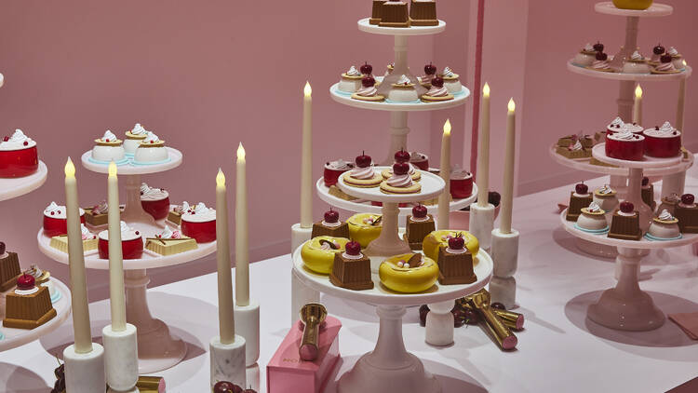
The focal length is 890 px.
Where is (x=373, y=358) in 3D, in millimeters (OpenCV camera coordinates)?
(49, 322, 1776)

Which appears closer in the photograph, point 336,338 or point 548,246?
point 336,338

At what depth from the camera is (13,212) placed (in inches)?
107

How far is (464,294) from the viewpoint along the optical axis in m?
1.65

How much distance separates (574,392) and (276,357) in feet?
2.03

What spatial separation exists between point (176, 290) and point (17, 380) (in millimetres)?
544

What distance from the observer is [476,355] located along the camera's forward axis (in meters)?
1.99

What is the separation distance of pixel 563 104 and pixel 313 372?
2949mm

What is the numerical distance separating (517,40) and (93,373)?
2.56 metres

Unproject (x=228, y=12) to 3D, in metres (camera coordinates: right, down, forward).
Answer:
(-0.41, -0.62, 3.02)

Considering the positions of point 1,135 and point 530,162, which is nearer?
point 1,135

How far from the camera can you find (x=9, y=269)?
181cm

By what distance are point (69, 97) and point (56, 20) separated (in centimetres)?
23

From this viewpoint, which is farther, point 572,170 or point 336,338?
point 572,170

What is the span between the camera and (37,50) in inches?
104

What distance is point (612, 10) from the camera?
2.69 metres

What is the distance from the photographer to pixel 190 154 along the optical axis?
3.08 meters

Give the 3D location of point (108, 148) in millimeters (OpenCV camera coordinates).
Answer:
(-539, -107, 1997)

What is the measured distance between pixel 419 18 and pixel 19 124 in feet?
4.14

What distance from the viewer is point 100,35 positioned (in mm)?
2742

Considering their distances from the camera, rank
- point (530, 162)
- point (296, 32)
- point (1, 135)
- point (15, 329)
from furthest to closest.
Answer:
point (530, 162), point (296, 32), point (1, 135), point (15, 329)

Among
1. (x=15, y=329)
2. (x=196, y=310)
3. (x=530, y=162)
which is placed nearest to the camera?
(x=15, y=329)

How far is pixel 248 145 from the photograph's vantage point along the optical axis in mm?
3234
